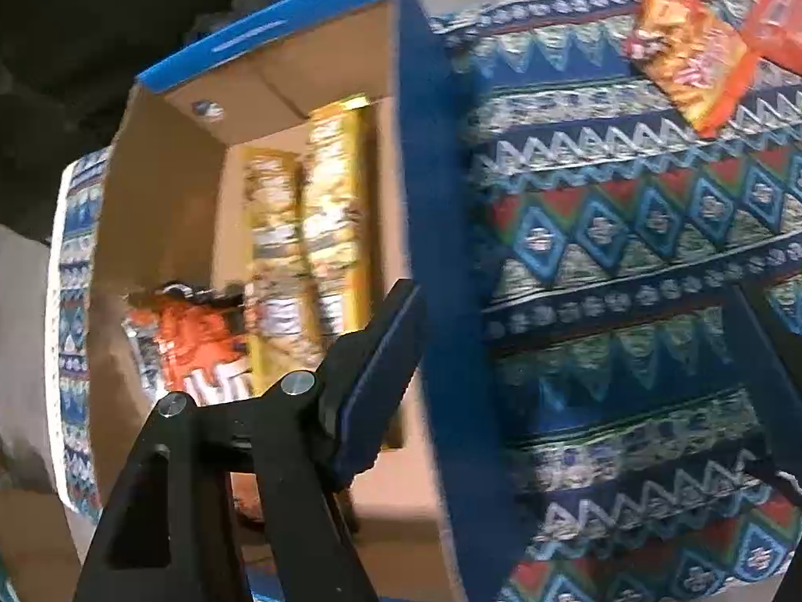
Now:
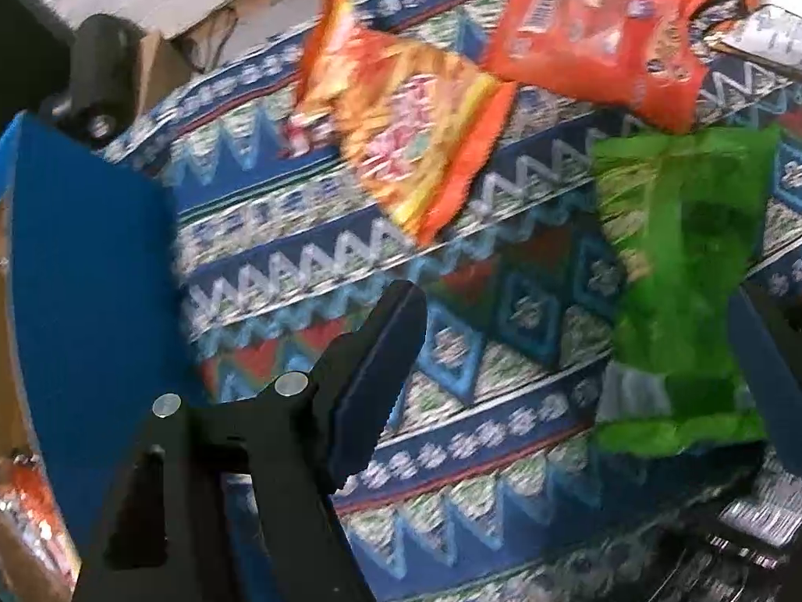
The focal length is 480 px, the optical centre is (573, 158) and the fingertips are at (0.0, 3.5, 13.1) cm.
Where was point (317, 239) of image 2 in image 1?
[620, 124]
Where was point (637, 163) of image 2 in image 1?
out of view
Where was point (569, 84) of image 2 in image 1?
[793, 60]
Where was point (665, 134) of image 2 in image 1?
out of view
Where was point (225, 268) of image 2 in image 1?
[539, 131]
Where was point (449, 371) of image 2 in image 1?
[710, 224]
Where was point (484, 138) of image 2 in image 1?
[742, 81]
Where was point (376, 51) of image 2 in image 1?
[696, 6]
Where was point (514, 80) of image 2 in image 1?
[757, 51]
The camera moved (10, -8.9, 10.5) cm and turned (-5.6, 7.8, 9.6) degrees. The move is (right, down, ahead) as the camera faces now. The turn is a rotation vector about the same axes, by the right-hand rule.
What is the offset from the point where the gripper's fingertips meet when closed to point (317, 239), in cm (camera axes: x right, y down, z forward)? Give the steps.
Same point in image 1: (620, 124)
Lens distortion: too large to triangulate
Depth ~ 19.5 cm
Right of the camera ~ -11.7 cm
Down from the camera ~ 3.7 cm
From the fingertips = (right, down, depth) - fingertips = (-11.7, 3.7, 19.5) - (0.0, 3.5, 13.1) = (-11.7, 0.2, 6.4) cm
Between the fingers? no
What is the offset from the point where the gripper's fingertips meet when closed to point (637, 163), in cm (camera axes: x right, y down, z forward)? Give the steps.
Same point in image 1: out of view, so can't triangulate
Depth ~ 19.6 cm
Right of the camera = (x - centre x) * depth / focal length = (637 - 573) * 19.6 / 480 = 2.6 cm
Down from the camera = (y - centre y) * depth / focal length = (163 - 158) * 19.6 / 480 = 0.2 cm
From the fingertips = (right, down, depth) - fingertips = (2.6, 0.2, 19.6) - (0.0, 3.5, 13.1) = (2.6, -3.3, 6.5) cm
Between the fingers? no
